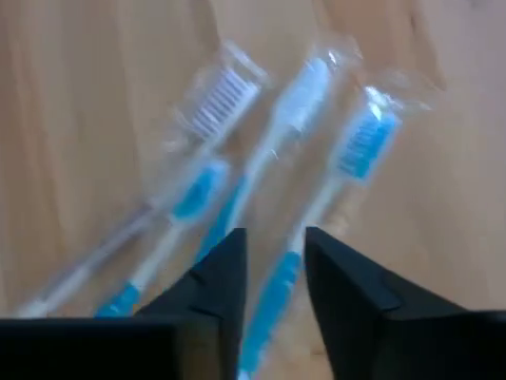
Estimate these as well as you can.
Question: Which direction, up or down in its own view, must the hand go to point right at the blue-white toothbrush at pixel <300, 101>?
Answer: Up.

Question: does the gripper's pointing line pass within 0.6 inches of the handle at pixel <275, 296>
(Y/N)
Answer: N.

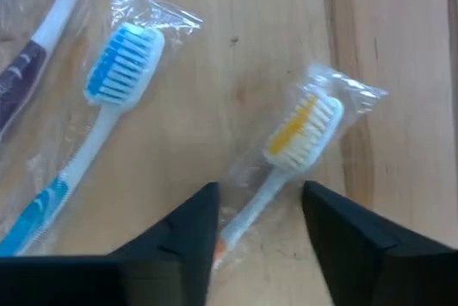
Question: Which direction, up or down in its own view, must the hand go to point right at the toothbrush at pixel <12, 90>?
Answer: Up.

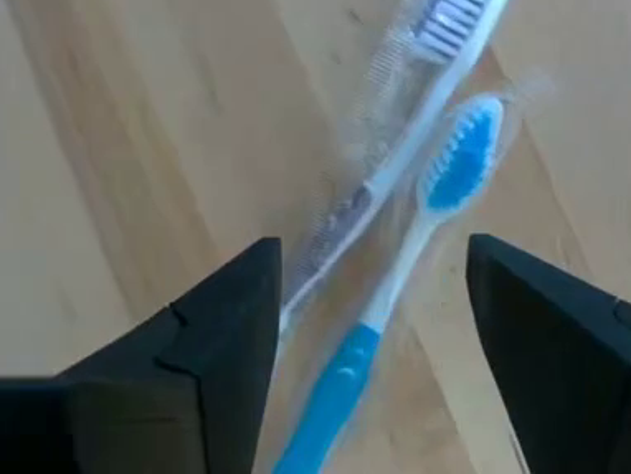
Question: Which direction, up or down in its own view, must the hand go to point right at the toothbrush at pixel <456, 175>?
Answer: Up.

